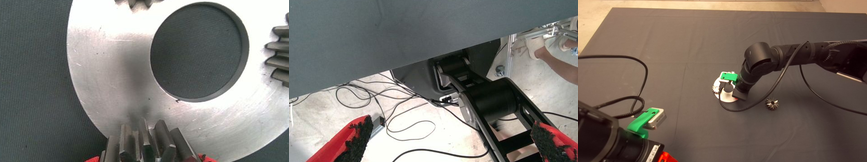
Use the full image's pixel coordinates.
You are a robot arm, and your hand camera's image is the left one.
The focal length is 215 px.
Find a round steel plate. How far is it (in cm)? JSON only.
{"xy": [110, 64], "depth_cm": 11.2}
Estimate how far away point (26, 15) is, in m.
0.11
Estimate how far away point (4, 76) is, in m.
0.12
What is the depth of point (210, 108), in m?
0.12
